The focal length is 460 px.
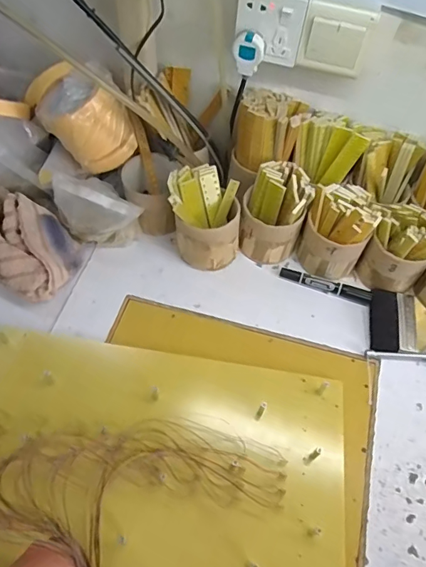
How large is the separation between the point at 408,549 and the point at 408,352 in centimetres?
24.7

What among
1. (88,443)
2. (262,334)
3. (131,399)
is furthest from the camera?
(262,334)

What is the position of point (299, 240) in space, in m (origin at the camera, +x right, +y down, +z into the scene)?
(0.138, -0.069, 0.725)

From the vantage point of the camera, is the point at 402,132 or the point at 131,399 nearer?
the point at 131,399

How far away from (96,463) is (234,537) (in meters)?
0.18

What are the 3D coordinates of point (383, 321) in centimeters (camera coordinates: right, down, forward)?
(25.4, 5.7, 67.9)

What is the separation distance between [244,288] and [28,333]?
319 mm

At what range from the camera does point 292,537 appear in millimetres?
520

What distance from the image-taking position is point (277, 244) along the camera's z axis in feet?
2.29

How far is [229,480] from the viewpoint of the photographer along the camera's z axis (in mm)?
530

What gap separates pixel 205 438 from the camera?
1.818ft

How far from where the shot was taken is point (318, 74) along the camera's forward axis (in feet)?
2.12

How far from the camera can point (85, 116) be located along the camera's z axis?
658 millimetres

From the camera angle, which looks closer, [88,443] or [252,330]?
[88,443]

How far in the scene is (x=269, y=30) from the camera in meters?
0.59

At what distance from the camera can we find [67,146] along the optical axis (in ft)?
2.27

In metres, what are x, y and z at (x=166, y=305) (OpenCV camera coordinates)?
(-0.070, 0.032, 0.680)

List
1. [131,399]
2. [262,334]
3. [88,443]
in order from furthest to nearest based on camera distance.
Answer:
[262,334]
[131,399]
[88,443]

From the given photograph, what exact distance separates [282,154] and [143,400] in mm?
414

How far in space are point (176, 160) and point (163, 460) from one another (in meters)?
0.45

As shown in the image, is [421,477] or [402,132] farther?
[402,132]

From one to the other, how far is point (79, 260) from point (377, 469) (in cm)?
50.8

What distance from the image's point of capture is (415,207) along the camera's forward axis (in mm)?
675
